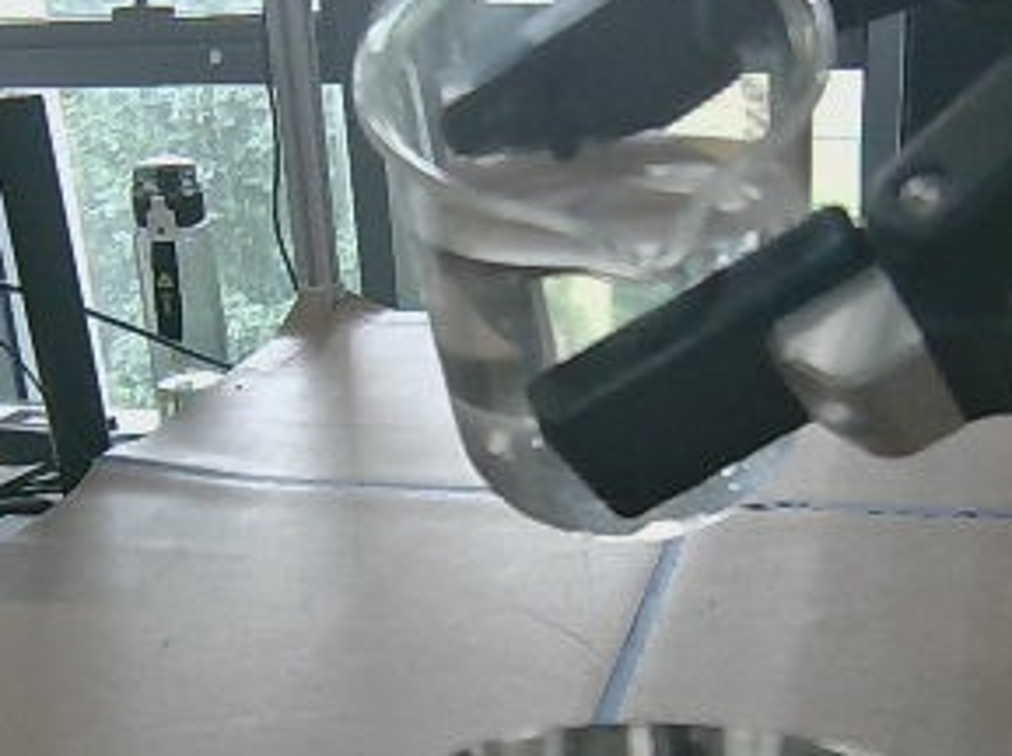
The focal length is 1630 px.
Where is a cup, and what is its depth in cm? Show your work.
Pixel: (569, 194)
Edges: (390, 186), (760, 242)
Size in pixels = √((760 - 390)² + (242 - 186)²) = 374 px
True size ≈ 4.2 cm
Distance = focal length · true size / size in pixels = 1630 · 4.2 / 374 = 18.3 cm
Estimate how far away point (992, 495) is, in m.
0.982
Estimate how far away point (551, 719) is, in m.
0.760
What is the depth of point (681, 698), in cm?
77.1
